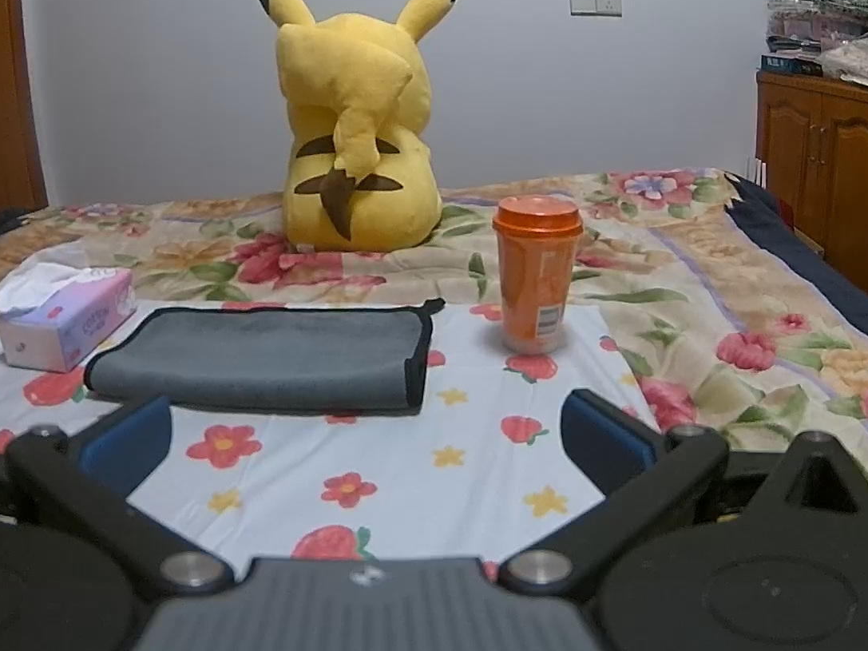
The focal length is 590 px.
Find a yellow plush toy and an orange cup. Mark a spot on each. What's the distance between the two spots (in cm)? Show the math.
Yellow plush toy: at (350, 73), depth ≈ 77.8 cm
Orange cup: at (537, 228), depth ≈ 48.8 cm
Offset across the image ≈ 28.1 cm
Depth offset = 77.8 − 48.8 = 29.0 cm
Straight-line distance = √(offset across the image² + depth offset²) = √(28.1² + 29.0²) = 40.4 cm
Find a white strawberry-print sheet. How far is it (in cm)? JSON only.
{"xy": [475, 473], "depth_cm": 37.8}
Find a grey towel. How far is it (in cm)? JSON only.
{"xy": [271, 361], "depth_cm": 51.6}
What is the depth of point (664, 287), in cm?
67.2
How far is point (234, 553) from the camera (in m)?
0.32
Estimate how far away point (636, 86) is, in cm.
170.1
